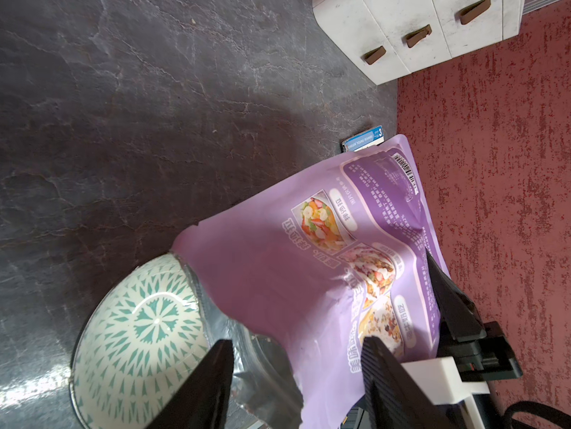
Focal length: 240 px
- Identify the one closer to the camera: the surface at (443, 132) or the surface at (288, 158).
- the surface at (288, 158)
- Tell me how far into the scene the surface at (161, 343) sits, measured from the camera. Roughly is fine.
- 0.20 m
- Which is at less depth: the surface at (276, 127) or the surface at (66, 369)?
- the surface at (66, 369)
